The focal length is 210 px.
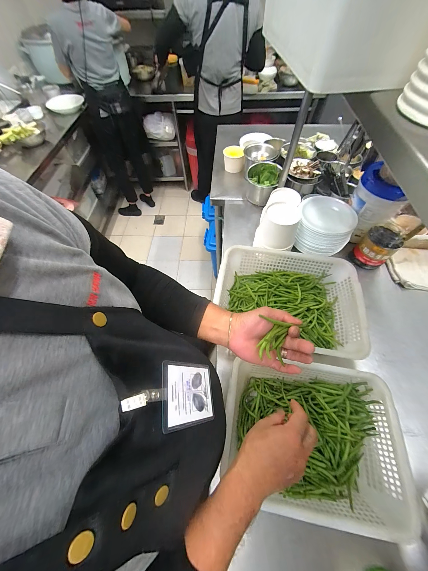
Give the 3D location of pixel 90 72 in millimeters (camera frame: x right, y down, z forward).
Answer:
(-686, -1179, 1136)

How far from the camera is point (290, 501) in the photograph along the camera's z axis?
0.362 meters

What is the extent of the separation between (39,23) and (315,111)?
1773 mm

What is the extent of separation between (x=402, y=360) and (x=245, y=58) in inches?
78.62

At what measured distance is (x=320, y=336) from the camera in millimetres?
567

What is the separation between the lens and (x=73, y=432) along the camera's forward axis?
17.3cm

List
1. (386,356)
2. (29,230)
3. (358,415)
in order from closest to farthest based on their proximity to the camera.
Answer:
(29,230)
(358,415)
(386,356)

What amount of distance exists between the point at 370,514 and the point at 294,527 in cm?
14.6

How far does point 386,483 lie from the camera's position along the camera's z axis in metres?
0.390

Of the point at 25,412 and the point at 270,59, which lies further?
the point at 270,59

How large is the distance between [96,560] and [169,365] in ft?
0.507

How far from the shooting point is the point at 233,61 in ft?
3.690

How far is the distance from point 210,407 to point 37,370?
23.4 cm

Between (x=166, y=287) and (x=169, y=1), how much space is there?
272.6 cm

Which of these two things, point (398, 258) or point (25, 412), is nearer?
point (25, 412)

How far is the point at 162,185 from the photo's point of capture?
2.024 meters

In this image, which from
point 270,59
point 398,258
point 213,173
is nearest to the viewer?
point 398,258

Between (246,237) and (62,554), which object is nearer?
(62,554)

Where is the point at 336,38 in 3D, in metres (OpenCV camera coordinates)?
(0.134, -0.271, 0.225)

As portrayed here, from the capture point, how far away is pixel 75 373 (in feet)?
0.599

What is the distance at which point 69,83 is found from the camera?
1.333 m

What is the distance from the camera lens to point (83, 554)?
145 mm

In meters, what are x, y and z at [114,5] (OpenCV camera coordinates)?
(-0.627, -1.758, 1.288)
